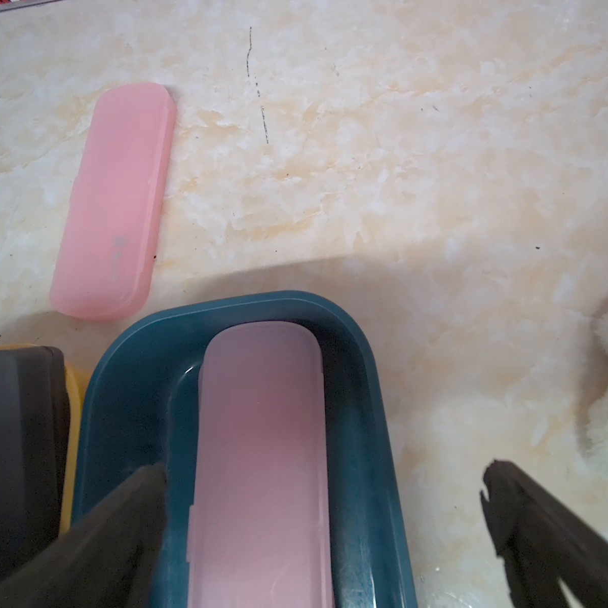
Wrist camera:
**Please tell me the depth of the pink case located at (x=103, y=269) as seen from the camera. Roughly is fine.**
Around 28 cm.

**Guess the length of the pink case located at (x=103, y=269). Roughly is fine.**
Around 23 cm.

